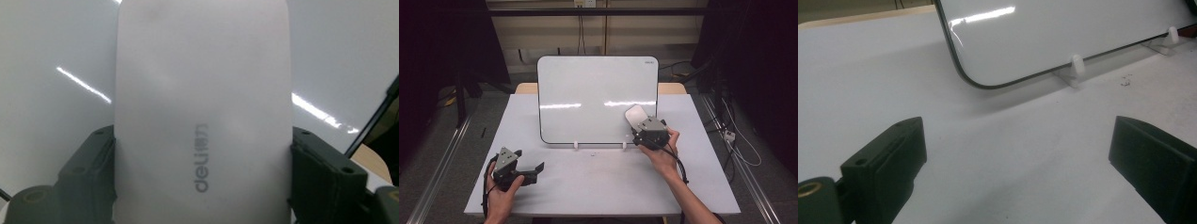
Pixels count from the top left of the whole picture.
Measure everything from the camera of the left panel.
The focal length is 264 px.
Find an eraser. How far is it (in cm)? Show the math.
Pixel: (204, 121)
Edge pixels: (115, 125), (291, 129)
Apparent size = √((291 - 115)² + (129 - 125)²) = 176 px
Physical size ≈ 6.0 cm
Depth = focal length × physical size / apparent size = 264 × 6.0 / 176 = 9.0 cm
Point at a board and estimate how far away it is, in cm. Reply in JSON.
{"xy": [10, 60], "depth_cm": 12.3}
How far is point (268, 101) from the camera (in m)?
0.089
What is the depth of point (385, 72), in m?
0.110
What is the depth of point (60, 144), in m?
0.121
